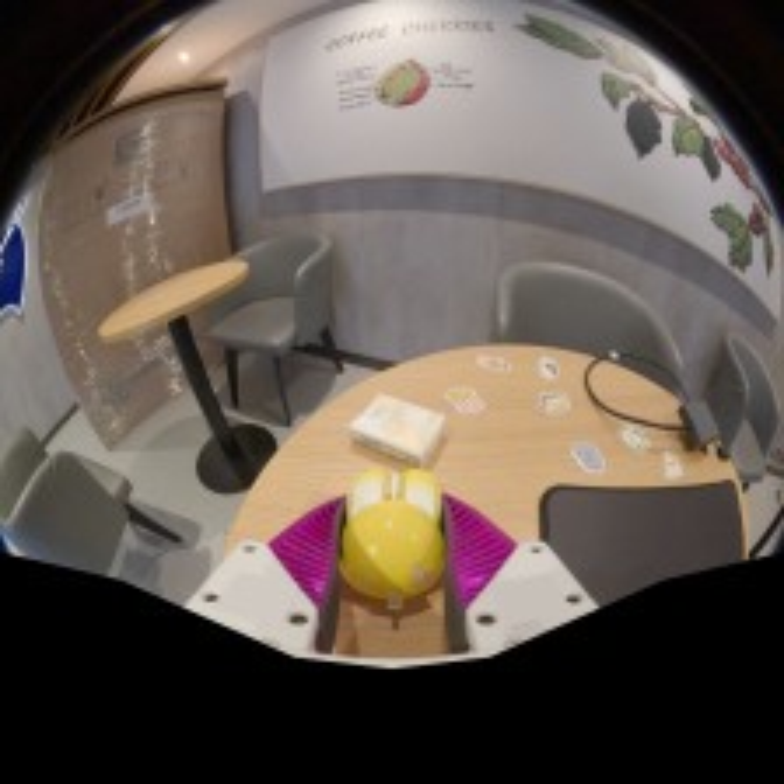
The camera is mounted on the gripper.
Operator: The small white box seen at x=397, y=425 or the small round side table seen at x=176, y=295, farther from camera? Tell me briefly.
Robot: The small round side table is farther.
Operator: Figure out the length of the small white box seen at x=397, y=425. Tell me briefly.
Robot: I make the small white box seen at x=397, y=425 about 7.1 cm.
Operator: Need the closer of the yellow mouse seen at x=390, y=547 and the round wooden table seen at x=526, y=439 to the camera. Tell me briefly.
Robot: The yellow mouse is nearer.
